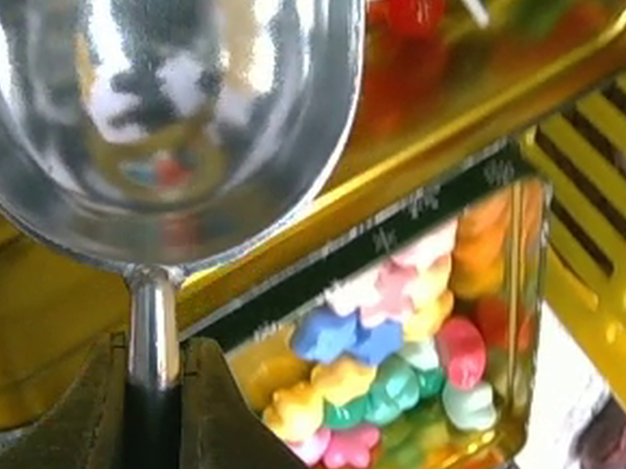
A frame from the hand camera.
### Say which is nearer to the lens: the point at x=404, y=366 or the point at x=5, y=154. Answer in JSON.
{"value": "point at x=5, y=154"}

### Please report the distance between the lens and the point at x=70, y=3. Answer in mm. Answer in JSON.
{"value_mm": 111}

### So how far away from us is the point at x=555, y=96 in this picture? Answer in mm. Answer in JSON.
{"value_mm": 188}

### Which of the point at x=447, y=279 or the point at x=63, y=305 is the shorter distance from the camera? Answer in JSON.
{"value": "point at x=63, y=305"}

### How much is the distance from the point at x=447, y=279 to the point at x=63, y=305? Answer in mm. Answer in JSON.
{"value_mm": 150}

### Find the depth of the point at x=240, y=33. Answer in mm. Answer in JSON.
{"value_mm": 116}

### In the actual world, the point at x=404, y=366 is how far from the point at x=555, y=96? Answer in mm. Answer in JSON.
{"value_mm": 147}

